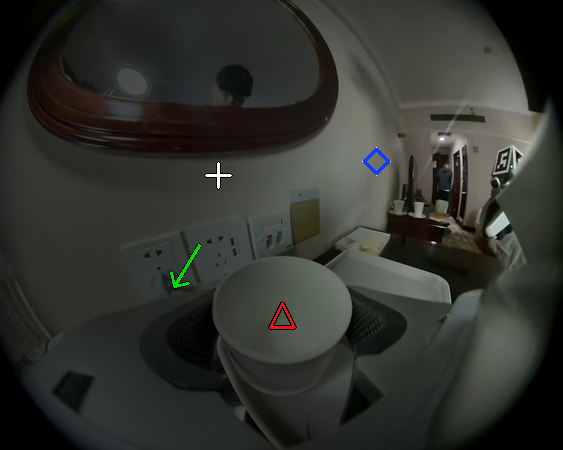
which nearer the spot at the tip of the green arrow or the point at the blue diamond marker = The spot at the tip of the green arrow.
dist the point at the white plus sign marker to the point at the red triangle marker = 192 mm.
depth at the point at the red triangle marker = 90 mm.
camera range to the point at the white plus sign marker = 180 mm.
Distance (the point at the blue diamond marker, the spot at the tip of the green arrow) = 924 mm.
